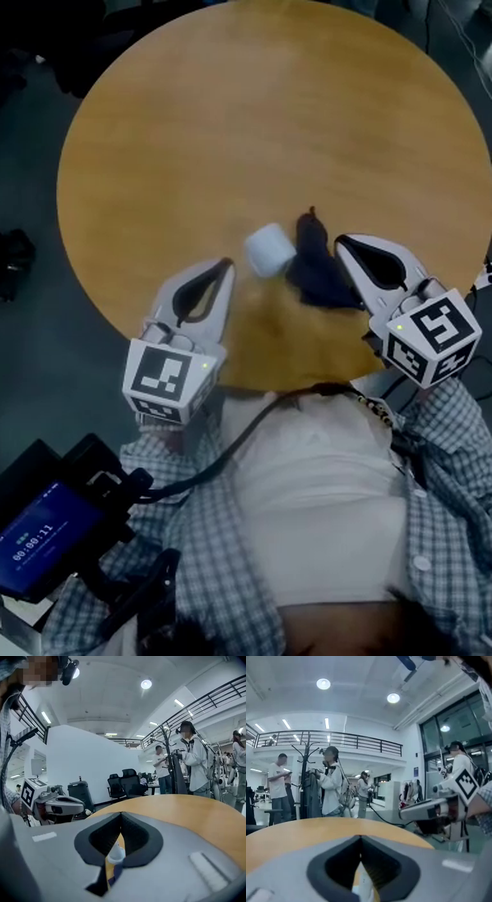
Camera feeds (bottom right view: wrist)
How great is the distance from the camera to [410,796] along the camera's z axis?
3.554 metres

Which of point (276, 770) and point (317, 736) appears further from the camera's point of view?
point (317, 736)

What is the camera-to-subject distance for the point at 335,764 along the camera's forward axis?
3.850 ft

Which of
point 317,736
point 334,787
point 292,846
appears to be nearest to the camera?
point 292,846

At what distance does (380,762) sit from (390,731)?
6.105 feet

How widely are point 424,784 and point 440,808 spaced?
399.3cm

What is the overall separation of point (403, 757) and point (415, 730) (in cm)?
134.8

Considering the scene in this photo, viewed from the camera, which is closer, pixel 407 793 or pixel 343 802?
pixel 343 802

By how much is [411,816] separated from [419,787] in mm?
3737

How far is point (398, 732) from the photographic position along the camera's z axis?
14.984 ft

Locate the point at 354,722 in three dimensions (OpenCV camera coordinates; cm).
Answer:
(-58.8, -256.4, 387.7)

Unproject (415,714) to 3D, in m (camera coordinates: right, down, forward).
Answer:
(1.946, -2.669, 3.313)

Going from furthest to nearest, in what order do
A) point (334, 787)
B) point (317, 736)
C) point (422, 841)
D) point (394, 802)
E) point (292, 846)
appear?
1. point (394, 802)
2. point (317, 736)
3. point (334, 787)
4. point (422, 841)
5. point (292, 846)

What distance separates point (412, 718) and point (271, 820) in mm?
5162

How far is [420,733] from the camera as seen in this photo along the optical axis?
3684 millimetres

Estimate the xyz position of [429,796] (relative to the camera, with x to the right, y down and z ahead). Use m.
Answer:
(2.467, 0.682, 3.474)

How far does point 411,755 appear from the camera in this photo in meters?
3.981

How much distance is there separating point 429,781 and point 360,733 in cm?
347.7

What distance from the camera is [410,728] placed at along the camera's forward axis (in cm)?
393.6

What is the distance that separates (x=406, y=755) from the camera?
14.007ft

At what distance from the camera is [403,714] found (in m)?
3.994

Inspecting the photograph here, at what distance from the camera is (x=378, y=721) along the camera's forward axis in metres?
4.090
